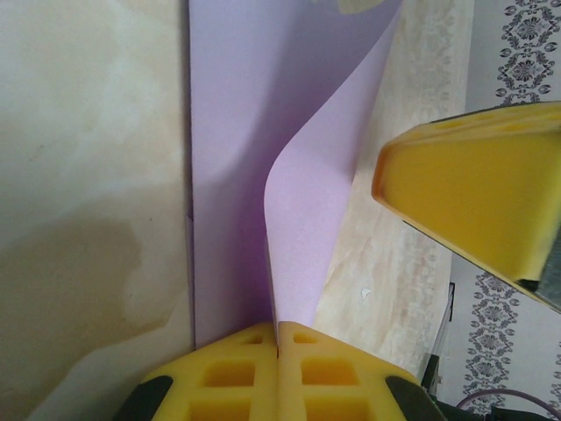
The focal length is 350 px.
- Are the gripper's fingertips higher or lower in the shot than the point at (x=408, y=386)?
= higher
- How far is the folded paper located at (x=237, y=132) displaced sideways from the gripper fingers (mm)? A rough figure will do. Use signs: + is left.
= 10
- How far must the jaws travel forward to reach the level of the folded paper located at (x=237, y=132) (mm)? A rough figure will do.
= 13
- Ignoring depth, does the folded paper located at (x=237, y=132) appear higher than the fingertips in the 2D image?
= yes
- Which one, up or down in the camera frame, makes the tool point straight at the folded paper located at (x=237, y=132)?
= up
